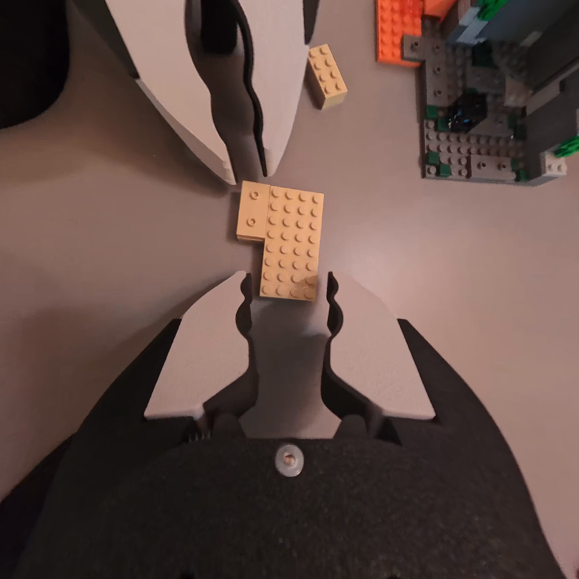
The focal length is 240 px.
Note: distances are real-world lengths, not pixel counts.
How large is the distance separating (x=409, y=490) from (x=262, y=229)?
0.124 meters

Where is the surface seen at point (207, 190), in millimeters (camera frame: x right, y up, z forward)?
(-50, 61, 149)

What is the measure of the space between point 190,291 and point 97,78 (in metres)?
0.135

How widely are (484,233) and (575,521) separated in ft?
0.720

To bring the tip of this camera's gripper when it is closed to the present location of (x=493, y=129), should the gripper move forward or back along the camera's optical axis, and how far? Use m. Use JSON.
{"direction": "forward", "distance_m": 0.029}

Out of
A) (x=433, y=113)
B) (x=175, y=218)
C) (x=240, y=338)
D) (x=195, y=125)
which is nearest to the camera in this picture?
(x=240, y=338)

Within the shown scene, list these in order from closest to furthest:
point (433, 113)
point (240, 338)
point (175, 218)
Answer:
point (240, 338), point (175, 218), point (433, 113)

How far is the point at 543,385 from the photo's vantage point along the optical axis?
0.584 ft

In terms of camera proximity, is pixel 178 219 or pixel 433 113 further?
pixel 433 113

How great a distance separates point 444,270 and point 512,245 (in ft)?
0.197

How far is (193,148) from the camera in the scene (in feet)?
0.384

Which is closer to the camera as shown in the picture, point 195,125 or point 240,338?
point 240,338

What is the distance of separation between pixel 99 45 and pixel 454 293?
0.272 m

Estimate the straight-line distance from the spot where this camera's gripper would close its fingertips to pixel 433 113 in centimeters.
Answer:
15.1

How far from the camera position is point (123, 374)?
2.83 inches

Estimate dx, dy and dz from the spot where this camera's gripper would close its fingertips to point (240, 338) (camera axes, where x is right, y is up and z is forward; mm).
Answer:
(-17, -25, -61)

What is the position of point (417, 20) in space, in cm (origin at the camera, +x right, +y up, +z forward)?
(8.9, 18.6, 16.9)

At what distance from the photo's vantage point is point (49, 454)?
0.429 ft

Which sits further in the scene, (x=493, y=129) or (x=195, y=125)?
(x=493, y=129)

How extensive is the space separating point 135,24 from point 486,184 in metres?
0.219

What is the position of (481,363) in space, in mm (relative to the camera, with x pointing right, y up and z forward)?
(135, -52, 171)

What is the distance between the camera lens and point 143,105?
0.476ft

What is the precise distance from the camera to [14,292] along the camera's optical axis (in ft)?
0.431

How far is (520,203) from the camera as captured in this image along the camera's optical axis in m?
0.182

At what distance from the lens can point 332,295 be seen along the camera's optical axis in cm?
12.3

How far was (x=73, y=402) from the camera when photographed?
0.134 meters

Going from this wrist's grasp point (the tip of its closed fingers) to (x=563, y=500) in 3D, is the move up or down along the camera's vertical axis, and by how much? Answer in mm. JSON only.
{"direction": "down", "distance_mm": 162}
